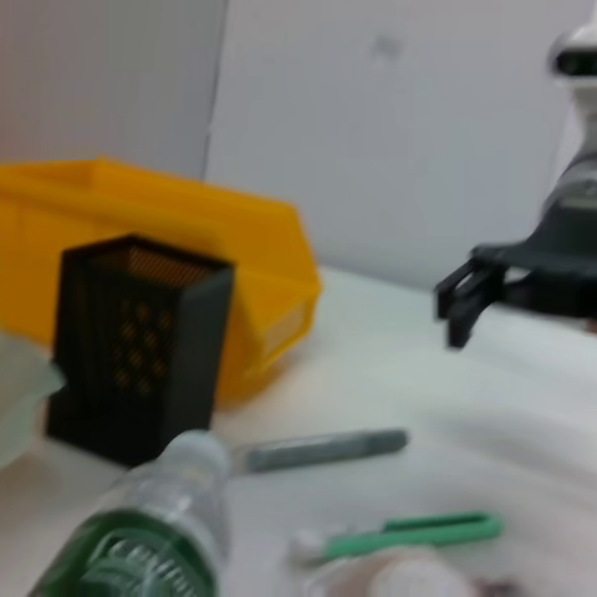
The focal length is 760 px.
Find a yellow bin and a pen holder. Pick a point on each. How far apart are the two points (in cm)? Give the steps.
Yellow bin: pixel (59, 205), depth ~ 50.8 cm
Pen holder: pixel (144, 304), depth ~ 37.8 cm
Gap in the image plane ~ 9.9 cm
Depth gap = 50.8 - 37.8 = 13.0 cm
Total distance = sqrt(gap in the image plane**2 + depth gap**2) = sqrt(9.9**2 + 13.0**2) = 16.3 cm
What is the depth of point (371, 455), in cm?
46.9
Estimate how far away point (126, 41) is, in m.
0.747
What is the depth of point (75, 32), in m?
0.669
